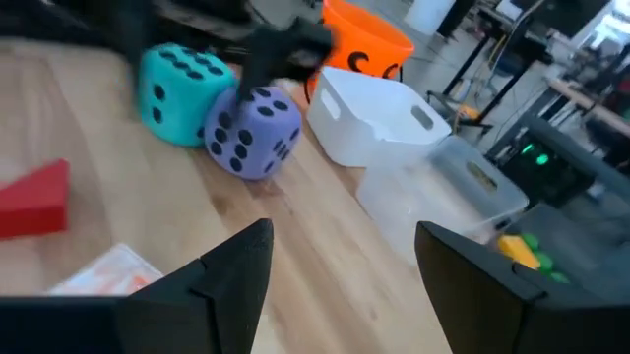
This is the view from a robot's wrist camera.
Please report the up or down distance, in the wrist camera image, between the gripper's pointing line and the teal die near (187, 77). Up 3.9 centimetres.
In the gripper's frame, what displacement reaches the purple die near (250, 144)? Left 7.5 centimetres, down 2.4 centimetres, forward 21.2 centimetres.
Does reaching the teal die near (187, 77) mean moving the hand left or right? Left.
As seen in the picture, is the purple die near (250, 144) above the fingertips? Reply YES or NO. YES.
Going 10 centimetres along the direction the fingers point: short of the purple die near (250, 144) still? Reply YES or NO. YES.
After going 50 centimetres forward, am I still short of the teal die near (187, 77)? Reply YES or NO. NO.
